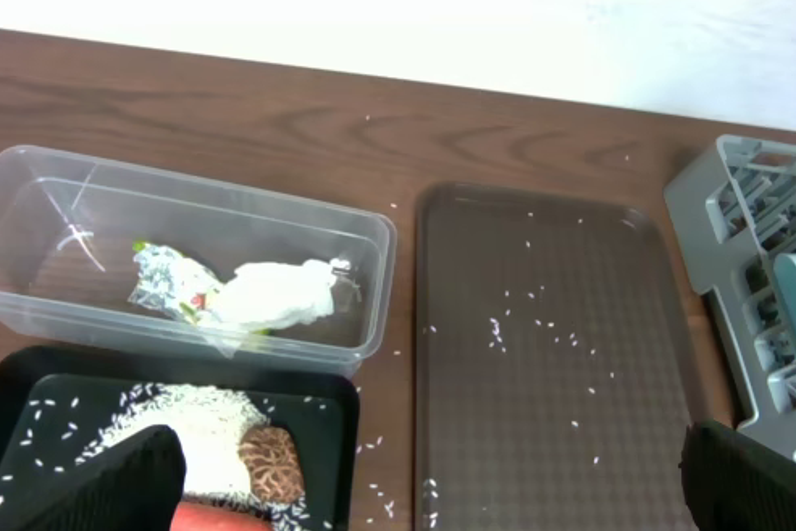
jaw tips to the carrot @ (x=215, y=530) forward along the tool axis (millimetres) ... 173
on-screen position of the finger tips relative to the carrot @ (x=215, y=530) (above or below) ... above
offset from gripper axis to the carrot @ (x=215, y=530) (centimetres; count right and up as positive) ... [-15.1, -25.5]
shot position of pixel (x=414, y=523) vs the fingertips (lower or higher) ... lower
